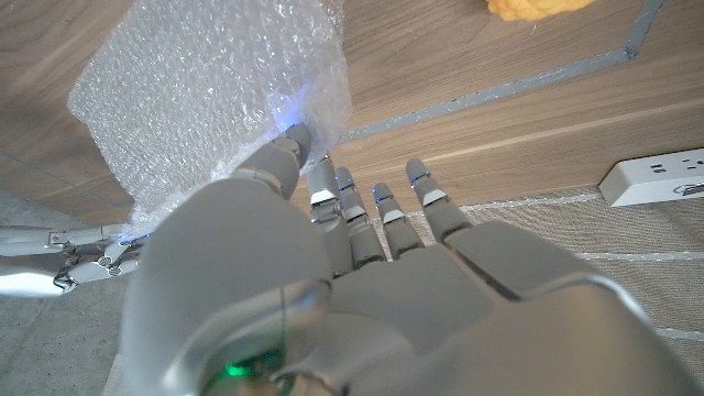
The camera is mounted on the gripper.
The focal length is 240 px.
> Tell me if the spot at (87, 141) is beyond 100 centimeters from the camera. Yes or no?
No.
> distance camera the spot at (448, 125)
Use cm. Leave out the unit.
37.4
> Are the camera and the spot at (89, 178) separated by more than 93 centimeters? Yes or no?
No.
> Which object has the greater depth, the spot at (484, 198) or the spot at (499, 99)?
spot at (484, 198)
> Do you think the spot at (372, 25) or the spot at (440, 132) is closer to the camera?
spot at (372, 25)
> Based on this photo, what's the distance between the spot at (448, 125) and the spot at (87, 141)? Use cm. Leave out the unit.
63.9
